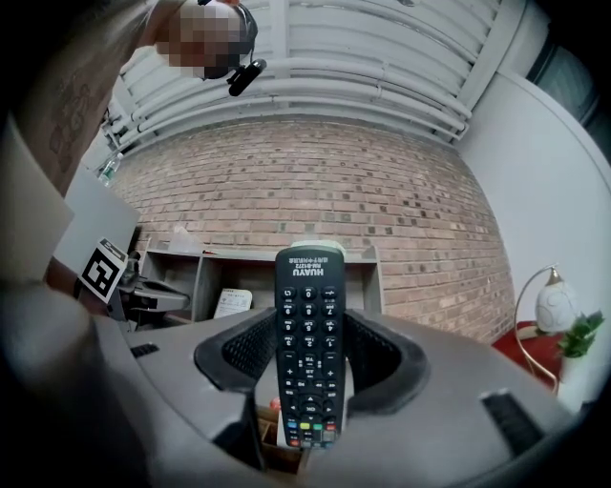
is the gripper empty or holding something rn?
holding something
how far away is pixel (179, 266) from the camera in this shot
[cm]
50.8 cm
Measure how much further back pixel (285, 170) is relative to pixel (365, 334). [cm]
67.2 cm
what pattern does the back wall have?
reddish-brown brickwork
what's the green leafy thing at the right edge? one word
plant
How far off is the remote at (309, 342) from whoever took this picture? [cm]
8.6 cm
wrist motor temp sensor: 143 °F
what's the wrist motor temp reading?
143 °F
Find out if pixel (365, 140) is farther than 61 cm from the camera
yes
